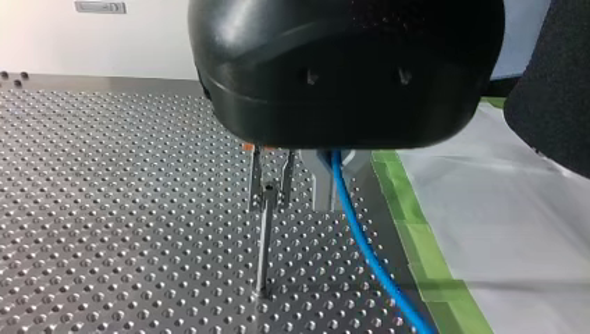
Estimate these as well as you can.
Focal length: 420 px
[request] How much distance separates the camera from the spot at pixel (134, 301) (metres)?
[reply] About 0.368 m.
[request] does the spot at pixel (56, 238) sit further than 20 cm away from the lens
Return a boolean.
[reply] true
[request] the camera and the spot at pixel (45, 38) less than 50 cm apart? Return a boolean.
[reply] false
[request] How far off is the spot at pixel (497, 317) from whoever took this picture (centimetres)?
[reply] The camera is 39.7 cm from the spot at pixel (497, 317).
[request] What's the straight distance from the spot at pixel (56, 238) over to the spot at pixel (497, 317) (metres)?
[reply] Best guess: 0.429 m.
